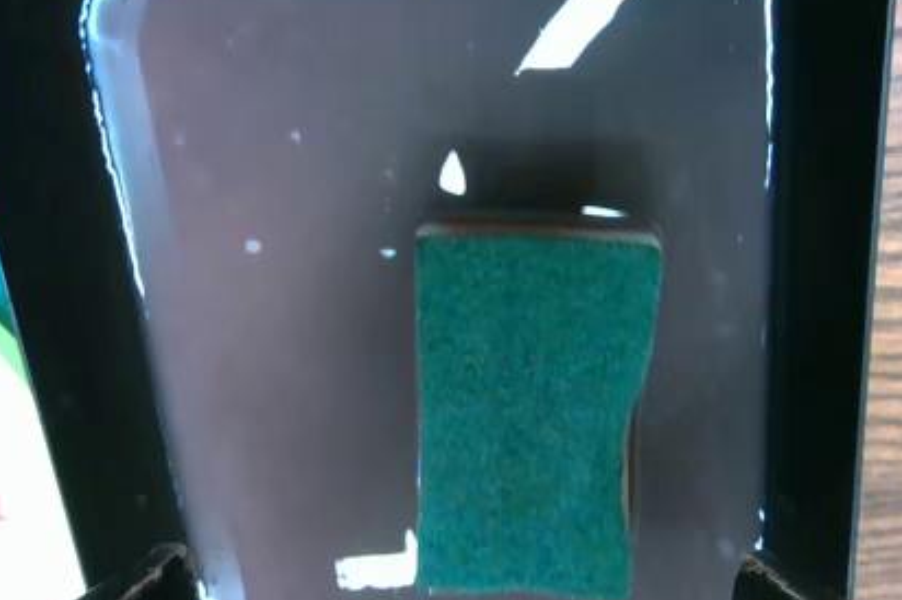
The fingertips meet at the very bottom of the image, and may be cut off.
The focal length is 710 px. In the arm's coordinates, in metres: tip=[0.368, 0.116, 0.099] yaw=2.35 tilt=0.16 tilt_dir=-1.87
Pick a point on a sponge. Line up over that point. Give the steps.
Sponge: pixel (537, 294)
Spot straight below the gripper: (485, 381)
Offset right in the picture ≈ 0.011 m
Offset up in the picture ≈ 0.021 m
Picture right, in the arm's axes = (cos(yaw), sin(yaw)) = (cos(2.35), sin(2.35)) = (-0.703, 0.711)
Picture up, in the arm's axes = (-sin(yaw), cos(yaw)) = (-0.711, -0.703)
Move = offset right * picture right + offset up * picture up = 0.011 * (-0.703, 0.711) + 0.021 * (-0.711, -0.703) = (-0.023, -0.007) m
Target = tip + move = (0.368, 0.116) + (-0.023, -0.007) = (0.345, 0.109) m
Length of the move = sqrt((-0.023)^2 + (-0.007)^2) = 0.024 m
Lined up before moving (within 0.02 m)? 0.024 >= 0.02, so no
